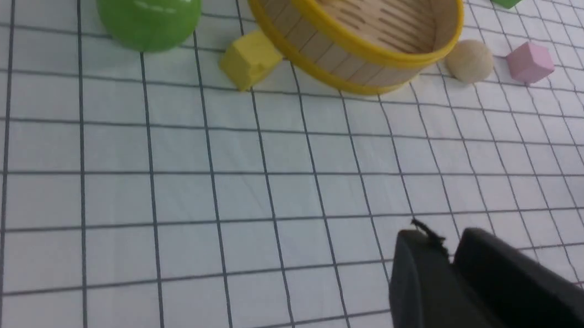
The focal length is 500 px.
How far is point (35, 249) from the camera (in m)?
0.31
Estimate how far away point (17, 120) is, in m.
0.34
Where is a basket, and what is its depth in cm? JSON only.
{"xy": [336, 42], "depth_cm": 42.0}
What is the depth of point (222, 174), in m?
0.39
